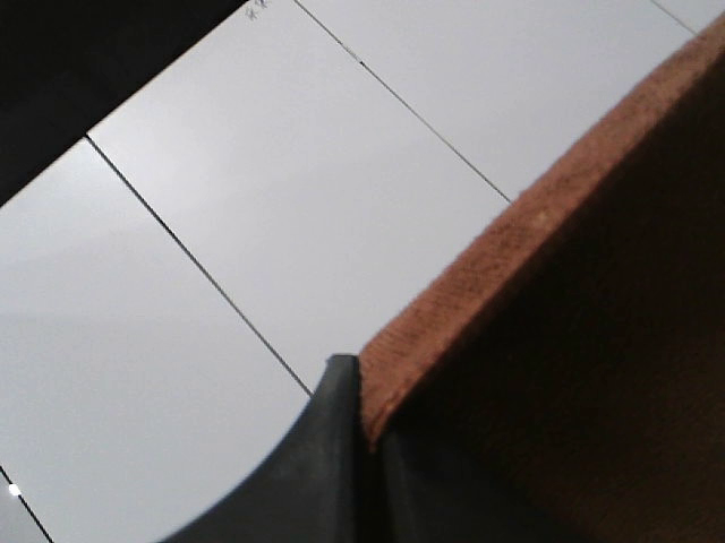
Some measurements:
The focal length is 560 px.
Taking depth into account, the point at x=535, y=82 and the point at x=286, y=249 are 441 mm apart.
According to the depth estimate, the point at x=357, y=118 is 835 mm from the camera.
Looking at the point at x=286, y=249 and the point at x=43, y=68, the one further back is the point at x=43, y=68.
